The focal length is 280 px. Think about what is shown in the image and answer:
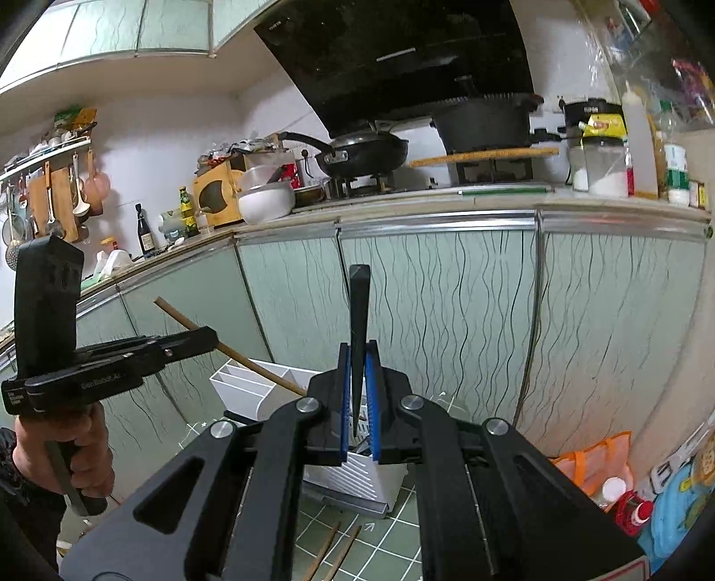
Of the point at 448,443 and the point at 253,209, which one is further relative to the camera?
the point at 253,209

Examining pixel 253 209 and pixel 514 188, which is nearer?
pixel 514 188

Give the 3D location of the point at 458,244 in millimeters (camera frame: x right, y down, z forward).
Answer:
(202, -80, 507)

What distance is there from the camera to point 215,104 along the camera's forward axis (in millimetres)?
1238

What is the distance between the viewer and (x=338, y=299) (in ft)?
2.403

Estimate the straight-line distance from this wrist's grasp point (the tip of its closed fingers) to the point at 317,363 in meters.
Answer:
0.817

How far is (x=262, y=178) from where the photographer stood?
777 mm

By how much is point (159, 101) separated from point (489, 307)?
174.6 centimetres

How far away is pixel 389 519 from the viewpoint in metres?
0.257

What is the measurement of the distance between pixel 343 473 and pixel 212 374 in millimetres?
771

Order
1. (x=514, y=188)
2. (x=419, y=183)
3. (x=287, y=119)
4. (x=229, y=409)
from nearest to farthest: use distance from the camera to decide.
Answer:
(x=229, y=409), (x=514, y=188), (x=419, y=183), (x=287, y=119)

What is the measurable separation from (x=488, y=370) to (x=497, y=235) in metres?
0.315

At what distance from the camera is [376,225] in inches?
23.27

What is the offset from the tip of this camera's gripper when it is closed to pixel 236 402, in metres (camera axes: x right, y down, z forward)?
(-0.151, 0.111, 0.175)

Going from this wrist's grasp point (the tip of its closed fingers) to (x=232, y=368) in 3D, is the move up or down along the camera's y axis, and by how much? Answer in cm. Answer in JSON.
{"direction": "down", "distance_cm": 7.4}

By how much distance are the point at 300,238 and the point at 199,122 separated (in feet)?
3.907

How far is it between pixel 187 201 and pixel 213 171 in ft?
0.783

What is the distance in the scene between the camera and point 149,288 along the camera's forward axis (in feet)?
2.115

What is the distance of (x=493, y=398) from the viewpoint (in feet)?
1.908

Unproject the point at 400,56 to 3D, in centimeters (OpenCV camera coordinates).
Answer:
(15.9, -79.8, 69.9)

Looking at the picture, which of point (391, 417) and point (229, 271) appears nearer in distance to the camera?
point (391, 417)

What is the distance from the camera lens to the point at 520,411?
1.761 ft

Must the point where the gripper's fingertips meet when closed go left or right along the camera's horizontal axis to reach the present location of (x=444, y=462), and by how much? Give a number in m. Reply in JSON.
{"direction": "right", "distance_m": 0.021}

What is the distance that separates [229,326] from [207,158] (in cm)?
84.2

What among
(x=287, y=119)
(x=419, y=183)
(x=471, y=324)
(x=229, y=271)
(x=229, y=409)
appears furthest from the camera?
(x=287, y=119)

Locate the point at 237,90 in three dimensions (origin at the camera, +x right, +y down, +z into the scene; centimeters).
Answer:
(-73.2, -121.8, 128.1)

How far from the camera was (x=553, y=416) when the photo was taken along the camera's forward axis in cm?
48.5
